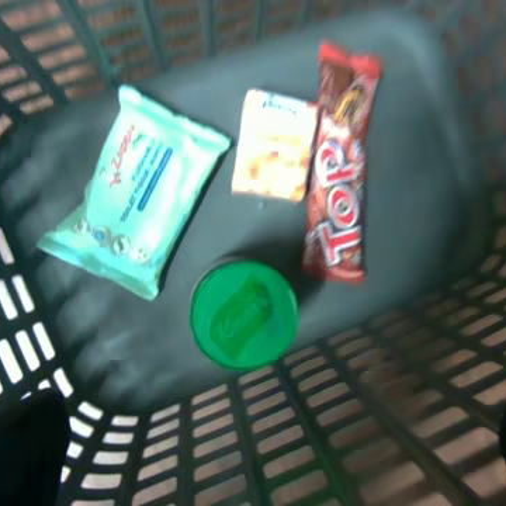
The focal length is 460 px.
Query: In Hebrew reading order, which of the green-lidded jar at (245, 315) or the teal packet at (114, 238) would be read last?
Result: the teal packet
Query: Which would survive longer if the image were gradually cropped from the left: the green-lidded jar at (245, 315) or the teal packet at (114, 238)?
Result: the green-lidded jar
